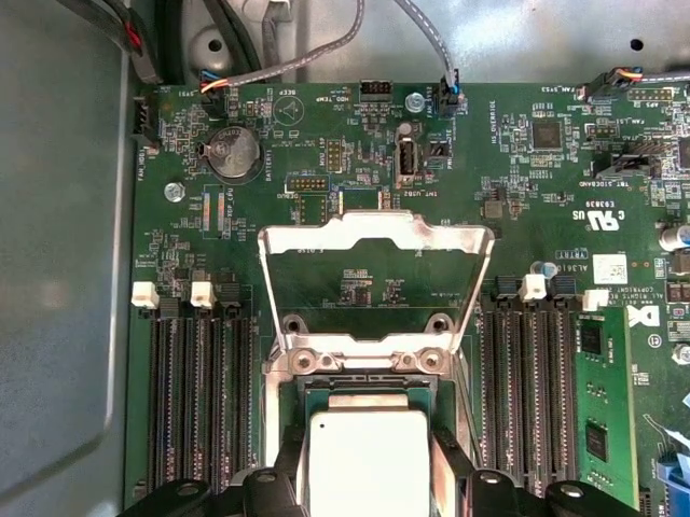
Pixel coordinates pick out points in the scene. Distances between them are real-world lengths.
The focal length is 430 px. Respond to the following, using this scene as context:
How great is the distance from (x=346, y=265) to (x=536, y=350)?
7.7 centimetres

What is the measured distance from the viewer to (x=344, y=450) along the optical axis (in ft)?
0.467

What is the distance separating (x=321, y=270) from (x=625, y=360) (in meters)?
0.104

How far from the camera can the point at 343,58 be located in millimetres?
186

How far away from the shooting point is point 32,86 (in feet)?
0.381

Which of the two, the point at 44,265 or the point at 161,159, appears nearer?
the point at 44,265

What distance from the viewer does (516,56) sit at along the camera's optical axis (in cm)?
18.6

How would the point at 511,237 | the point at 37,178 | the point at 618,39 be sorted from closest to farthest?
1. the point at 37,178
2. the point at 511,237
3. the point at 618,39

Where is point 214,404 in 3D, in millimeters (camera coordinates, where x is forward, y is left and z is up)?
(157, 49, -52)

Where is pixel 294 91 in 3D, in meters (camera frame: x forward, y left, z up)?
(0.170, 0.020, 0.069)

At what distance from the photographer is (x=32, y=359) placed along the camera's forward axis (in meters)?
0.116

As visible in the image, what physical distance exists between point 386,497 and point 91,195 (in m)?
0.142

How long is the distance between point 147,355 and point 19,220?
0.222 feet

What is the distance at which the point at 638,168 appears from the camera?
0.155 meters

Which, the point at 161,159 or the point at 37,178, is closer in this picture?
the point at 37,178

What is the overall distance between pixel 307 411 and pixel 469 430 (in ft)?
0.198

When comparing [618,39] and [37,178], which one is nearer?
[37,178]

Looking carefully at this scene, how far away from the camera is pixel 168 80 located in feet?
0.594

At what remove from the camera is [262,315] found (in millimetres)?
162

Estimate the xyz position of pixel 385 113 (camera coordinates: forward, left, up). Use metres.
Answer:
(0.169, -0.016, 0.059)

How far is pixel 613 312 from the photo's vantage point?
135mm

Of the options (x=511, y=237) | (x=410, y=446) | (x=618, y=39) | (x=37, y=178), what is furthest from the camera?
(x=618, y=39)
